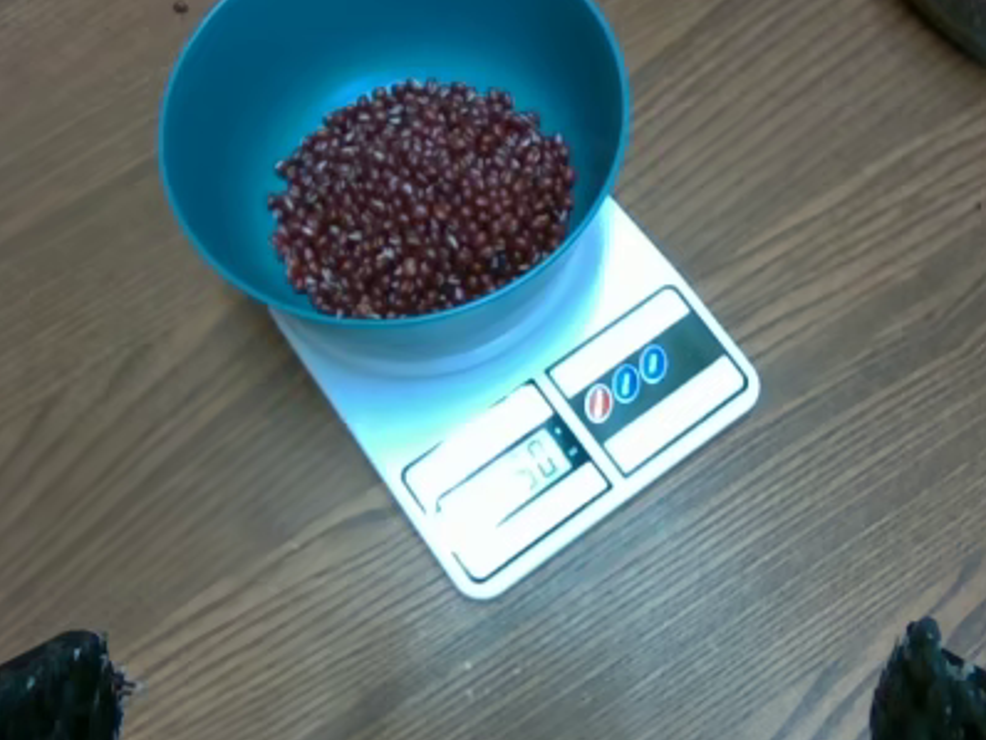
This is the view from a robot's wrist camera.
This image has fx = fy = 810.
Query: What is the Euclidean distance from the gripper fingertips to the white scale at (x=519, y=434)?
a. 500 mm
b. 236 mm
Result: b.
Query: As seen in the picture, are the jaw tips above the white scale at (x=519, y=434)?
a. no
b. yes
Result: a.
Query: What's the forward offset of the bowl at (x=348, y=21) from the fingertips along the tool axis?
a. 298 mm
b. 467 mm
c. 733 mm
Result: a.
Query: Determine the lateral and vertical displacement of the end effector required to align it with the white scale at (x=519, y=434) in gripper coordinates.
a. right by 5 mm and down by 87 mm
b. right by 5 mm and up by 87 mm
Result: a.
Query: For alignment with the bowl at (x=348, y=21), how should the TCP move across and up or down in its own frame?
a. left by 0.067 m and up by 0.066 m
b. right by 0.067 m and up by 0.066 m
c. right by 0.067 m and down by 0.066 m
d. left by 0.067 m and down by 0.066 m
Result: a.
